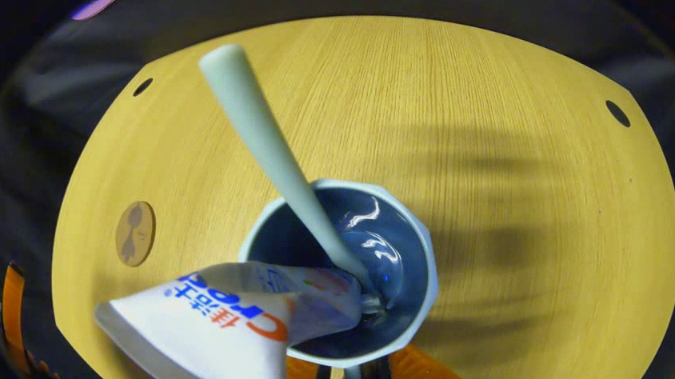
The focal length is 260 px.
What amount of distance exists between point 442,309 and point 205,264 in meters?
0.213

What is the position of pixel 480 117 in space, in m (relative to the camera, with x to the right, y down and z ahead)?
(0.142, -0.090, 0.223)

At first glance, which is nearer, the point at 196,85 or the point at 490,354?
the point at 490,354

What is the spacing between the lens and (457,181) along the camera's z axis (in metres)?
0.200

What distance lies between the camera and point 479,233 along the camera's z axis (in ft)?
0.586

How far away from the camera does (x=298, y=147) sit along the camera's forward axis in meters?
0.241

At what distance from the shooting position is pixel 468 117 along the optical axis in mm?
224

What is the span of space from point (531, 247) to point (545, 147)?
12.4cm

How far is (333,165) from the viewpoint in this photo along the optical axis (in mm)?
226

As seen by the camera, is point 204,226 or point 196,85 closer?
point 204,226

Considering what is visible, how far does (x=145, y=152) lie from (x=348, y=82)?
0.299 m

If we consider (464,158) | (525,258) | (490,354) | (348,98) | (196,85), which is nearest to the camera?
(490,354)

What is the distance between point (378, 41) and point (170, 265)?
40.2 cm

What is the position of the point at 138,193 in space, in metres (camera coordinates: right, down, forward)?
(-0.266, -0.007, 0.267)

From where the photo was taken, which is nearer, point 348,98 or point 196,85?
point 348,98

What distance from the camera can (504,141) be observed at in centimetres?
20.8

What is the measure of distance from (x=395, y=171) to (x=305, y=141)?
0.302 ft

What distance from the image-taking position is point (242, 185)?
0.770ft

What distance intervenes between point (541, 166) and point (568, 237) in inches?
3.22

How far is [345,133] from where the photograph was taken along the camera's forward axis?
0.238 metres

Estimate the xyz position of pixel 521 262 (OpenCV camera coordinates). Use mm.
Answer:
(151, 61, 161)

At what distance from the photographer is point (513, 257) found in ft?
0.541

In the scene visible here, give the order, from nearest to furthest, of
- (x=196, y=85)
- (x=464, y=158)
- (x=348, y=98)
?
(x=464, y=158) < (x=348, y=98) < (x=196, y=85)
